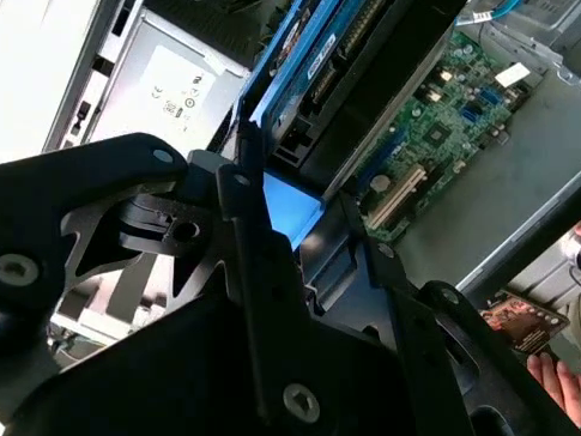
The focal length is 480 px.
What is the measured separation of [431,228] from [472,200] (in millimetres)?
55

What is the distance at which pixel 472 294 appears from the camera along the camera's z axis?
1.295 ft

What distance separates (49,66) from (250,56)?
0.440 ft

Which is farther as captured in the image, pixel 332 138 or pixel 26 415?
pixel 332 138

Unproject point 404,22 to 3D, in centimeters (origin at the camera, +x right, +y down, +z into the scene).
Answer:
(3.0, -5.1, 12.4)

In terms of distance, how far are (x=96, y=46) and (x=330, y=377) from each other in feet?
0.924

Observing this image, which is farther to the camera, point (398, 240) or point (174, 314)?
point (398, 240)

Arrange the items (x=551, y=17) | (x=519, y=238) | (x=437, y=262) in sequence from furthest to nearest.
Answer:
(x=437, y=262), (x=519, y=238), (x=551, y=17)

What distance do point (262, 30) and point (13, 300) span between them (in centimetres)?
41.0

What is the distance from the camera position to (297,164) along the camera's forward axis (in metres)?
0.144

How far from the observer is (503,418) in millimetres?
99

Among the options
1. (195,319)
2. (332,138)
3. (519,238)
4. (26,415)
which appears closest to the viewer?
(26,415)

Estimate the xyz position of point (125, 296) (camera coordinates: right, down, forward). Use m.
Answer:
(-0.168, 0.080, 0.474)

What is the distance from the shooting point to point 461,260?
1.416 ft

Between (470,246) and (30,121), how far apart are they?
37.0 cm

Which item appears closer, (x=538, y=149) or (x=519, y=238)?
(x=519, y=238)

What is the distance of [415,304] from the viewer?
102 mm

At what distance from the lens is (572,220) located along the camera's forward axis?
355 millimetres

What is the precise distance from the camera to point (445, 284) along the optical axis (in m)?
0.127

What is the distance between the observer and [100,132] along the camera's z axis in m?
0.329

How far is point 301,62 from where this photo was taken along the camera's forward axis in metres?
0.140

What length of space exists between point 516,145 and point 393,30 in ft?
1.228

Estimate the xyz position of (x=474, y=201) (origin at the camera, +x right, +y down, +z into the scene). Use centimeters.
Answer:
(17.6, -1.6, 46.3)
